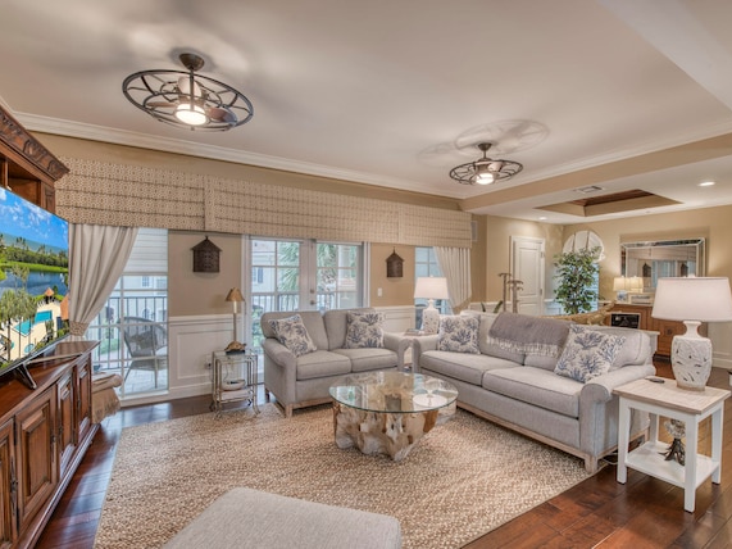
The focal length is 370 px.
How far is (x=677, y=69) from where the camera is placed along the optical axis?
2450 millimetres

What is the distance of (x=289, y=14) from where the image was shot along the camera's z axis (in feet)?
6.61

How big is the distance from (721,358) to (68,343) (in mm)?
8087

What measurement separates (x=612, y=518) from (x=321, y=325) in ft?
9.99

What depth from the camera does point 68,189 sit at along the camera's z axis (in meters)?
3.48

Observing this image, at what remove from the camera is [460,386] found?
11.7 ft

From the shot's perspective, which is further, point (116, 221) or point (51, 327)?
point (116, 221)

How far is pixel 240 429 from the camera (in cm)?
327

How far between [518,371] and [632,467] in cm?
101

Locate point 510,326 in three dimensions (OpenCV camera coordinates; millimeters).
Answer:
(1477, 530, 3797)

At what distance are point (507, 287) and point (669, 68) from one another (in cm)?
432

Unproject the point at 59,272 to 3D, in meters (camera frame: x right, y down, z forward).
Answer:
(-2.14, -0.01, 2.62)

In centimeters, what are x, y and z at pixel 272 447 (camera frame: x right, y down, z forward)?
(-73, 135, 294)

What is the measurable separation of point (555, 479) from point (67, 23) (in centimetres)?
408

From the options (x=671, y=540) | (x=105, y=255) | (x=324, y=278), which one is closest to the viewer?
(x=671, y=540)

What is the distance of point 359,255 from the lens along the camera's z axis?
538 cm

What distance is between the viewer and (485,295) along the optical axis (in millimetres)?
6442

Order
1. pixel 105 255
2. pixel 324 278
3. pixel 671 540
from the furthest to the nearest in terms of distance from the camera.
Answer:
pixel 324 278, pixel 105 255, pixel 671 540

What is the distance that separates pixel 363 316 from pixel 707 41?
351cm

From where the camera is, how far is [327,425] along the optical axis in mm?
3353

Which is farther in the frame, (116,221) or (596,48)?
(116,221)

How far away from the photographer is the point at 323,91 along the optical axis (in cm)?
285
